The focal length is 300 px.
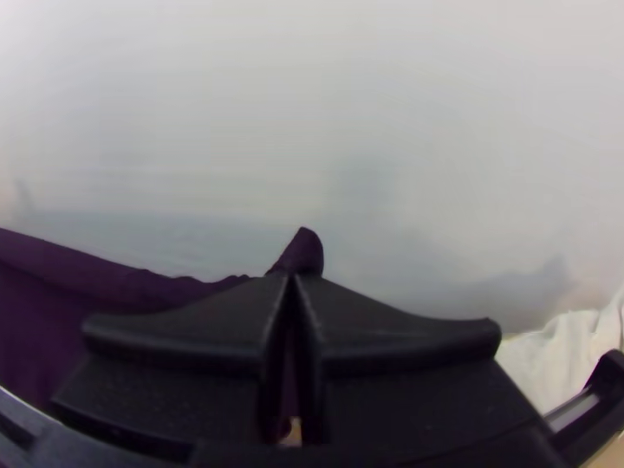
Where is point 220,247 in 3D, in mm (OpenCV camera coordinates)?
(-120, 19, 381)

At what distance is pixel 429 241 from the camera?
0.343 m

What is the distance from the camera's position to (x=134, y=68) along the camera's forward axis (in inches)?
9.62

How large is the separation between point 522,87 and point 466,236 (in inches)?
7.40

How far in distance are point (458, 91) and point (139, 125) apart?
348 millimetres

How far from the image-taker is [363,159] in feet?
0.950

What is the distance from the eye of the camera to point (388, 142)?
0.276m

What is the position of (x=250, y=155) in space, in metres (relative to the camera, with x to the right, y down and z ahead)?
(-0.064, -0.081, 0.299)

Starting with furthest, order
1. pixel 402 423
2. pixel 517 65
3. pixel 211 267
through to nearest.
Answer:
pixel 211 267 → pixel 517 65 → pixel 402 423

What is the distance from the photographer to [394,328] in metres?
0.049

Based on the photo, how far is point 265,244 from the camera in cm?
36.9

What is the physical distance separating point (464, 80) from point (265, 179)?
0.757 feet

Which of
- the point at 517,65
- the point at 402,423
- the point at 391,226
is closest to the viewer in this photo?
the point at 402,423

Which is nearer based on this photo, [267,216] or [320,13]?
[320,13]

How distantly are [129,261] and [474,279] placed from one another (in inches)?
21.05

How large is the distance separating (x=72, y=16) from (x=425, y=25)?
406 millimetres

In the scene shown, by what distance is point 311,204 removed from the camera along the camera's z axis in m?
0.327

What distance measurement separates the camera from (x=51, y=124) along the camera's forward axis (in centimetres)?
29.0

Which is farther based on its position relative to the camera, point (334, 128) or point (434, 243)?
point (434, 243)

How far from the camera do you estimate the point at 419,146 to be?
10.83 inches

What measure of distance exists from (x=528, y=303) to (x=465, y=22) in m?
0.440

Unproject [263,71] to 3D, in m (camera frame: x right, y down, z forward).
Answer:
(-0.045, -0.150, 0.244)
